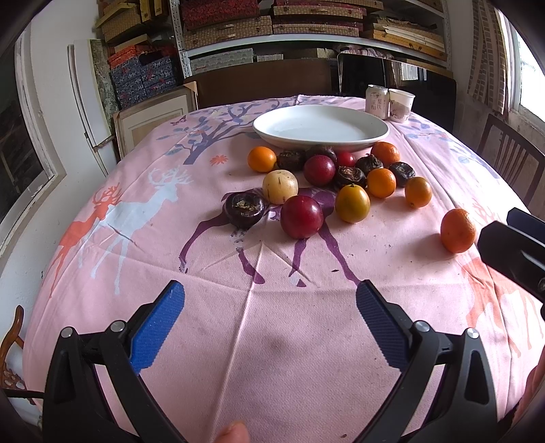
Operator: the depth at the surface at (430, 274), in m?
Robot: approx. 0.146 m
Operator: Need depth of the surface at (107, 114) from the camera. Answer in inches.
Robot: approx. 39.4 in
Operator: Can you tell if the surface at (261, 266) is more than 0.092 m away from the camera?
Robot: yep
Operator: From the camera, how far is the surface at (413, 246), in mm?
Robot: approx. 173 mm
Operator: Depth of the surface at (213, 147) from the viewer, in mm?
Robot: approx. 381 mm
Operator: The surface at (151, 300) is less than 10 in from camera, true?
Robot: yep
